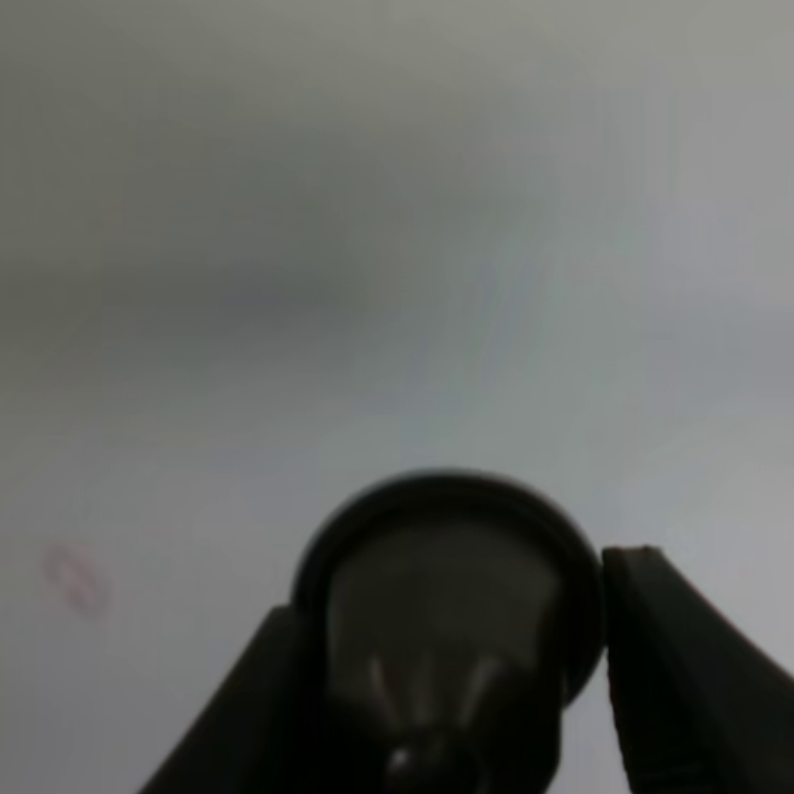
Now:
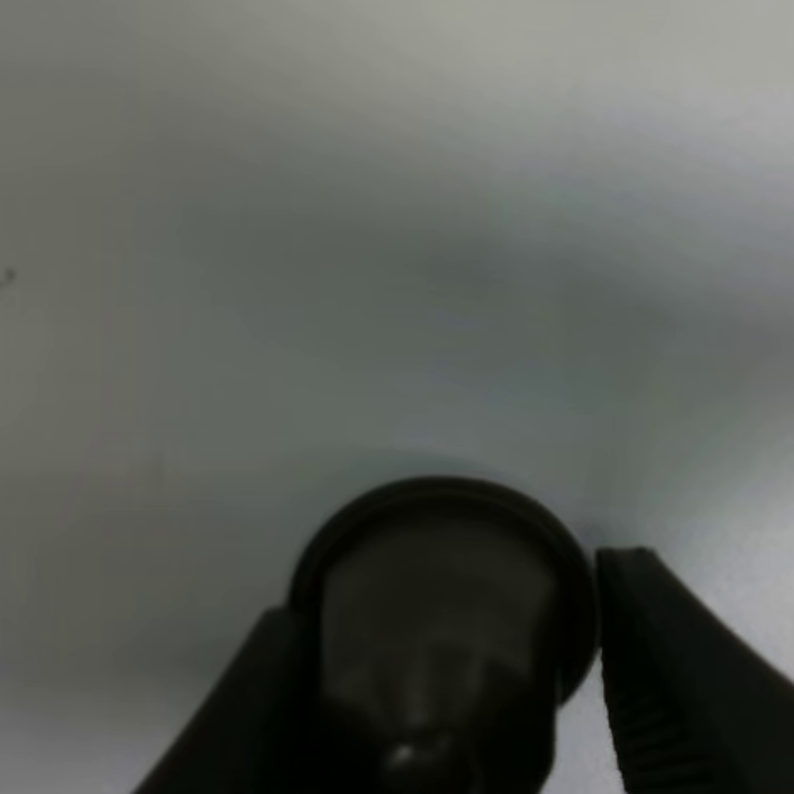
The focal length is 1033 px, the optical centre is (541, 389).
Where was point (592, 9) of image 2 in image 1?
[469, 52]
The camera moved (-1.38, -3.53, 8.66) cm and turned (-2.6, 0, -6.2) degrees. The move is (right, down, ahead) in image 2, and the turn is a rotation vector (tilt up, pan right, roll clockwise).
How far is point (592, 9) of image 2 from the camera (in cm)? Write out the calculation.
Same point in image 1: (469, 52)
Lens distortion: small
With the camera's turn undone = (469, 52) rotated by (2.6, 0, 6.2) degrees = (508, -7)
Disparity in x = 508 - 592 = -84 px
Pixels from centre = 508 - 541 = -33 px
Depth = (focal length * move right - pixels from centre * move ahead) / disparity = (1033 * (-1.38) - (-33) * 8.66) / (-84) = (-1425.54 - (-285.78)) / (-84) = -1139.76 / (-84) = 13.6 cm
